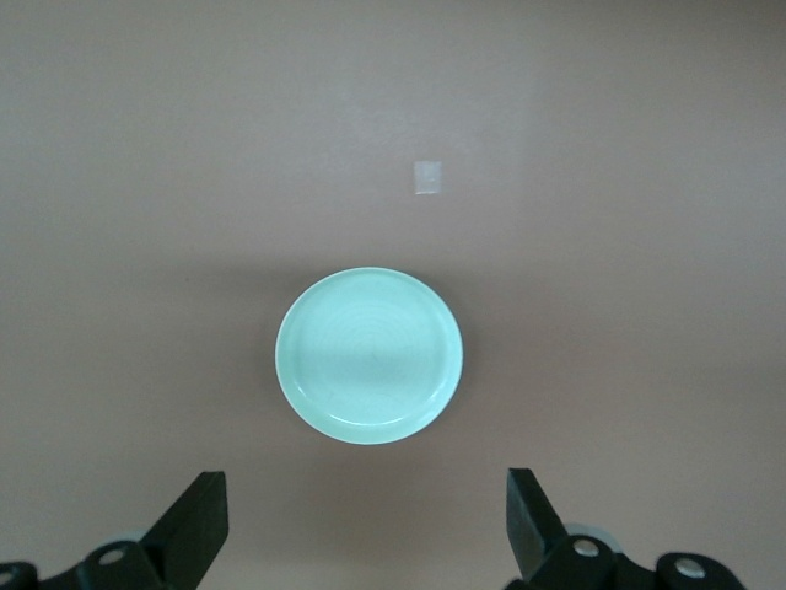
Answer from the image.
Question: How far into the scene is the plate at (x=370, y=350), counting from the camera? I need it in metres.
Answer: Maybe 0.483 metres.

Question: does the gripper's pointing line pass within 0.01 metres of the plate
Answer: No

